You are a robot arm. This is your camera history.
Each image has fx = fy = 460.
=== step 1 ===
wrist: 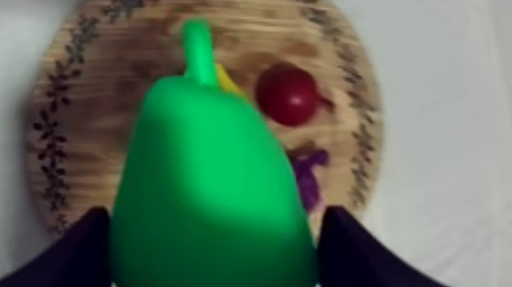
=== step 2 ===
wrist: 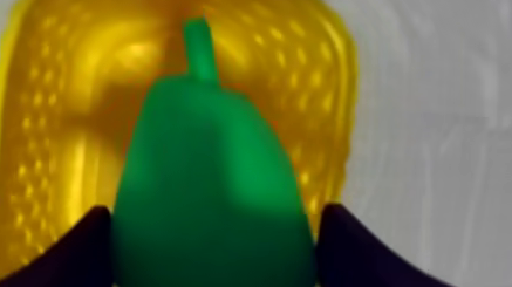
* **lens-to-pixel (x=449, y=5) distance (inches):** 14
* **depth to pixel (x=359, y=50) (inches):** 13
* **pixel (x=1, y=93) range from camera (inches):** 7
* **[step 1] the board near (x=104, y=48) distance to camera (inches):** 13
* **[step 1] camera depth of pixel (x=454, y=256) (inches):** 19
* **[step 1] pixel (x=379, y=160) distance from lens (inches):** 16
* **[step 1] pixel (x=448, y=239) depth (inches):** 19
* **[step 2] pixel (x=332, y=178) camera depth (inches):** 10
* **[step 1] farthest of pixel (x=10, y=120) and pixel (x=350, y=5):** pixel (x=350, y=5)
